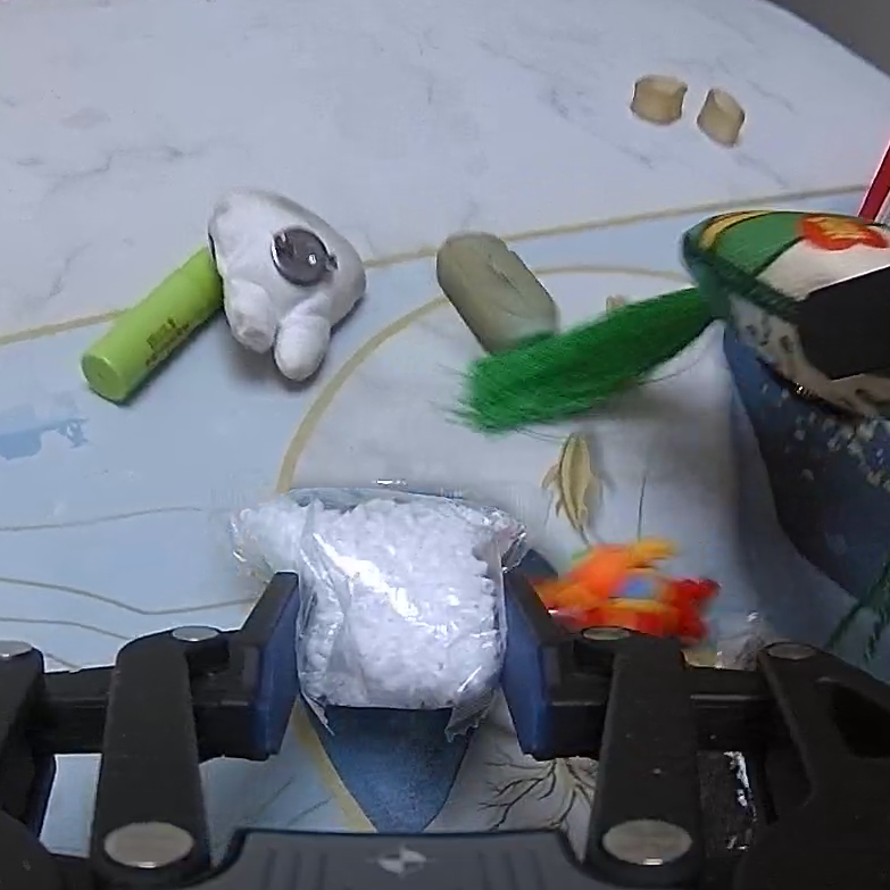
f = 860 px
**Estimate how far from the lens the white plush toy located at (x=291, y=271) is. (in m) Number only.**
0.242

**Determine the physical width of the white plush toy located at (x=291, y=271). (in m) Number only.**
0.045

**How much distance separates the camera from the green tube located at (x=190, y=297) in m? Number only.**
0.246

